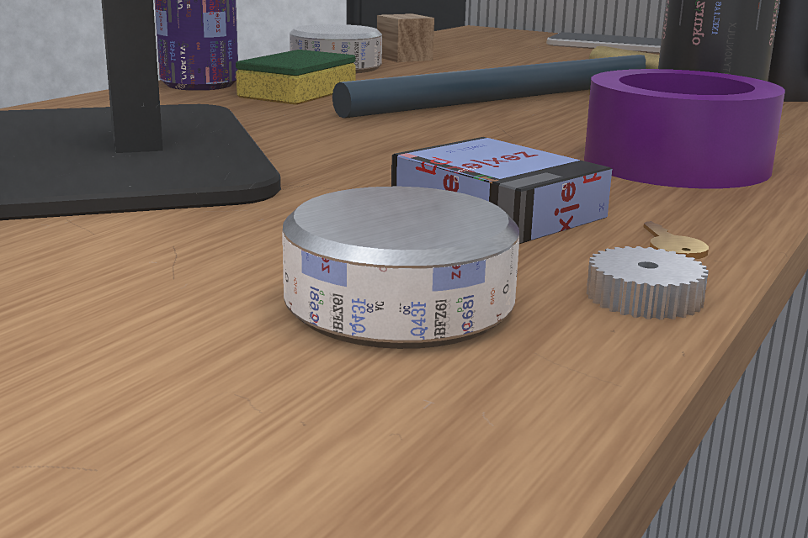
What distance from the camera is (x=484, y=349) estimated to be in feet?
1.066

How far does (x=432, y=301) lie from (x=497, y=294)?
27mm

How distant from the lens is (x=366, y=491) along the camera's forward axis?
24.4cm

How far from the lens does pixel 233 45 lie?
0.775 metres

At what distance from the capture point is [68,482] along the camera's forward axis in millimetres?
244

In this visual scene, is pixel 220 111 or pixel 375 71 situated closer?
pixel 220 111

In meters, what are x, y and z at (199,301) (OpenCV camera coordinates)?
(-0.076, 0.012, 0.359)

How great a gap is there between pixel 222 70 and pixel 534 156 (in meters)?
0.374

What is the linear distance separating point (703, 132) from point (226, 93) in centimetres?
39.3

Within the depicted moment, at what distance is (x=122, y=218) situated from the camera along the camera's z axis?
17.79 inches

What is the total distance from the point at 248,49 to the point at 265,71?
127.84 inches

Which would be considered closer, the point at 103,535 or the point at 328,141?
the point at 103,535

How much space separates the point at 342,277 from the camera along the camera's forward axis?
0.315 metres

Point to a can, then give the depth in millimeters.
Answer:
(342, 43), 853 millimeters

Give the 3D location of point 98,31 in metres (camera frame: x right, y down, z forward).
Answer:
(-1.210, -0.943, 3.838)

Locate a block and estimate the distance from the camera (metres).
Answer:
[406, 37], 0.937 metres

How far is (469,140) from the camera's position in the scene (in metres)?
0.507

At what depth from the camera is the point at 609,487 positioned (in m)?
0.248

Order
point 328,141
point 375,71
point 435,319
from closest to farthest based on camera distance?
point 435,319, point 328,141, point 375,71
